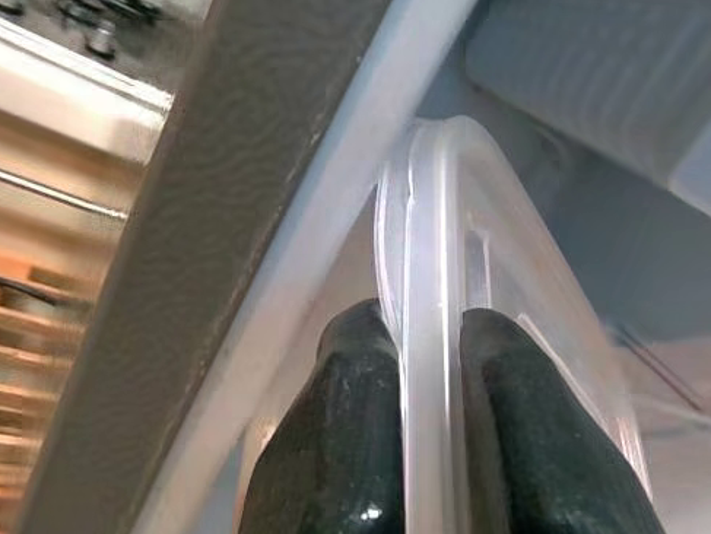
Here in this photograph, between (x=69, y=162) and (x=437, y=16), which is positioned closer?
(x=437, y=16)

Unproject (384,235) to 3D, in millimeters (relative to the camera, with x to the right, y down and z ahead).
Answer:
(5, -5, 97)

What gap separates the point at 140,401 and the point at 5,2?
0.482m

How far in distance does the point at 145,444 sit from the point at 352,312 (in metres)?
0.071

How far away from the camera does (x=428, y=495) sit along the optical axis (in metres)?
0.069

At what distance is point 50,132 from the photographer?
471 millimetres

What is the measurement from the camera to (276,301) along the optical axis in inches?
4.60

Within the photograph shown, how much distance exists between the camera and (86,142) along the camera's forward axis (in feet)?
1.557

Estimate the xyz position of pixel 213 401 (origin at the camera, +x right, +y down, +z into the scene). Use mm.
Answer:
(-30, 29, 126)

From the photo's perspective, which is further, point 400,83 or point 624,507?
point 400,83

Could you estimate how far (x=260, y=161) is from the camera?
10.6cm

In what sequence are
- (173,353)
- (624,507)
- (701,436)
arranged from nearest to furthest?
(624,507) → (173,353) → (701,436)

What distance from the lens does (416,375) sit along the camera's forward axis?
77 millimetres

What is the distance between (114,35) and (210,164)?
19.50 inches

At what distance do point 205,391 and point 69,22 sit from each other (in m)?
0.490

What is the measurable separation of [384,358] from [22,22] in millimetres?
509

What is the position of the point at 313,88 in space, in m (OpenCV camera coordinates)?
(-0.007, -0.030, 0.101)

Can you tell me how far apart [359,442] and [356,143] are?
0.061m

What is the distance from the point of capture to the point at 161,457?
0.134 m

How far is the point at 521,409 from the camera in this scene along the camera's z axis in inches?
2.55

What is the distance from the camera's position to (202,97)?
10.3 centimetres

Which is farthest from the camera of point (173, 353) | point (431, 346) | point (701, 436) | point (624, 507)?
point (701, 436)

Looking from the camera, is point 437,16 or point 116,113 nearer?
point 437,16
